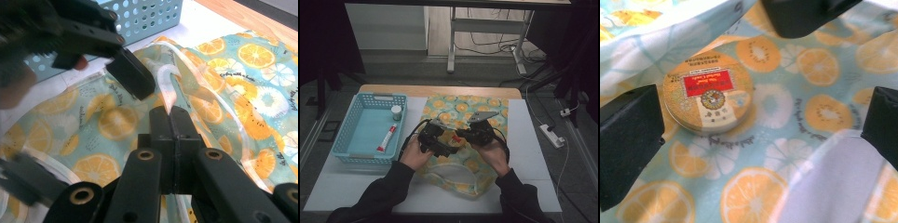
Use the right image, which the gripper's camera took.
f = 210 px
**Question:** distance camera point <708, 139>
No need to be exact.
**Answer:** 0.17 m or so.

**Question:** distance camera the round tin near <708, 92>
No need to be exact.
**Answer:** 0.16 m or so.

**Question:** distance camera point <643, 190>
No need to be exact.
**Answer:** 0.14 m or so.

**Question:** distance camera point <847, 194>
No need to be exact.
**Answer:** 0.17 m or so.

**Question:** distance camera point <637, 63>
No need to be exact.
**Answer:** 0.07 m or so.

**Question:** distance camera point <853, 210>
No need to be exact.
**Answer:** 0.16 m or so.

